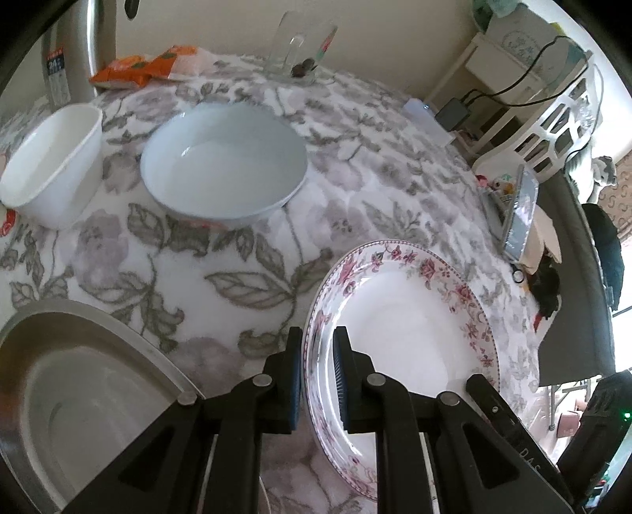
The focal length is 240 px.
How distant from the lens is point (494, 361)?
0.157 m

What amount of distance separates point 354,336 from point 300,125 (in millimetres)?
235

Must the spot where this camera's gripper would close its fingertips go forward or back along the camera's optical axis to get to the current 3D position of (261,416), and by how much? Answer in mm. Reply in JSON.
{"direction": "back", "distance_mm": 65}

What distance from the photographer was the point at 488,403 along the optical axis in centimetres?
13.1

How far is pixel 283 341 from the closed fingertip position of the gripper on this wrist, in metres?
0.038

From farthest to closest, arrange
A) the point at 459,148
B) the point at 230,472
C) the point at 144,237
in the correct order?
the point at 459,148 → the point at 144,237 → the point at 230,472

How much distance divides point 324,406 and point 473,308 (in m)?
0.154

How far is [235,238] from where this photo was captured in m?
0.173

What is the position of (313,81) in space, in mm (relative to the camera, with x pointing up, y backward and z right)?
(309, -303, -2)

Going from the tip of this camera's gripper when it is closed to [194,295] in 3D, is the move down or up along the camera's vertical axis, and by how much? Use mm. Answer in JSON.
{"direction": "up", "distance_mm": 20}

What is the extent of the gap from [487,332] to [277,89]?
0.380 metres

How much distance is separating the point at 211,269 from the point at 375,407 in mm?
137

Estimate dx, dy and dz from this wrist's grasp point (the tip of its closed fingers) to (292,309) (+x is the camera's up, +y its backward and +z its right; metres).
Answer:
(0.009, -0.039, -0.016)

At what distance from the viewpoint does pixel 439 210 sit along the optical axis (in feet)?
0.912

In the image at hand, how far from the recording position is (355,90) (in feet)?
1.119

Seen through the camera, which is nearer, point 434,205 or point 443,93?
point 434,205

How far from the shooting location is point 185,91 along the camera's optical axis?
8.27 inches

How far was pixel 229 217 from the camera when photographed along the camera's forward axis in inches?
4.72

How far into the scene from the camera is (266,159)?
0.174m

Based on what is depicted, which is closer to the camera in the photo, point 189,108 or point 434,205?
point 189,108

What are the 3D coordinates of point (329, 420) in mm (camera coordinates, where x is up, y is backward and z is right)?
(-82, -116, 8)

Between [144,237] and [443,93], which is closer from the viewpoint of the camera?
[144,237]

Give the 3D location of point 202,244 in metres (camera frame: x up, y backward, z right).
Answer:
(0.020, -0.162, -0.082)

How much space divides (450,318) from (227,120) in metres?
0.252

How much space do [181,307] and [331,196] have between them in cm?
15.9

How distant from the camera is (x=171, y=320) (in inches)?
5.38

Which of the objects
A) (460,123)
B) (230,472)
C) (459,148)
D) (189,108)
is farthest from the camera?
(459,148)
